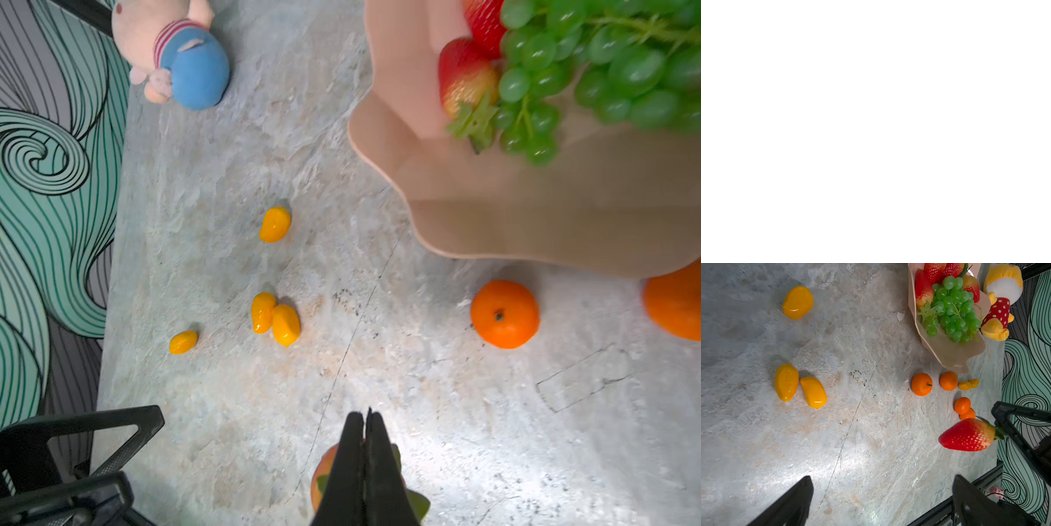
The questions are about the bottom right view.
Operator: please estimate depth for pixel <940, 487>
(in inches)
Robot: 14.4 in
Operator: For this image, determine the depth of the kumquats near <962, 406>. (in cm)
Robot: 36.2 cm
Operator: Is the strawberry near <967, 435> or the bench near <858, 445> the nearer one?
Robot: the strawberry
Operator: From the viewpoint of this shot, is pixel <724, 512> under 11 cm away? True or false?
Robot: false
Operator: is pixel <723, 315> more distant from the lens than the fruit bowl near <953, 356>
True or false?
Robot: false
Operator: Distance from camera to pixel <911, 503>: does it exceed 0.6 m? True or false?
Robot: false
